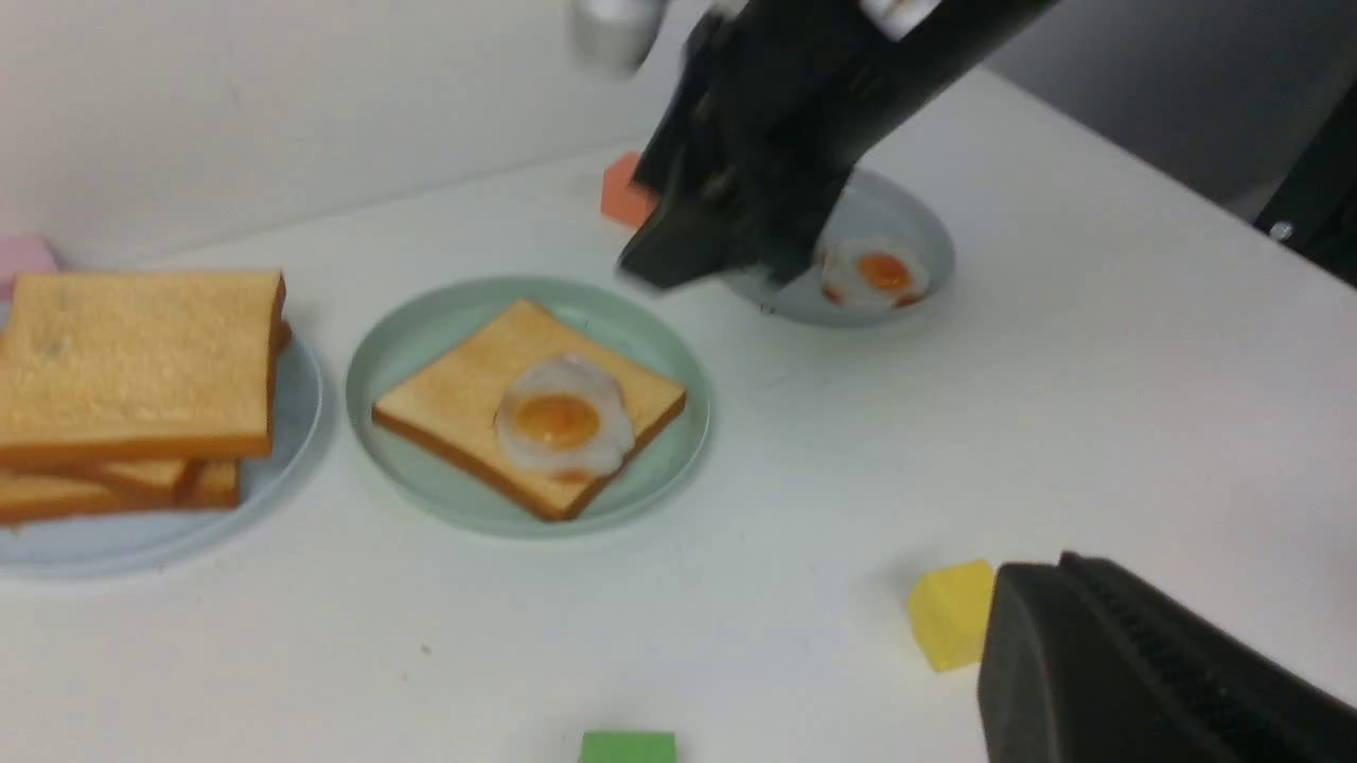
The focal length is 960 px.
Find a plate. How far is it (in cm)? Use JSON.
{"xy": [440, 319], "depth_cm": 54.3}
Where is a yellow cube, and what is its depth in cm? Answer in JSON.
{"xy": [954, 591], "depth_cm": 43.0}
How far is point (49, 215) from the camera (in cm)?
50.6
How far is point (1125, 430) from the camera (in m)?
0.58
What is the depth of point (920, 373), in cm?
59.1
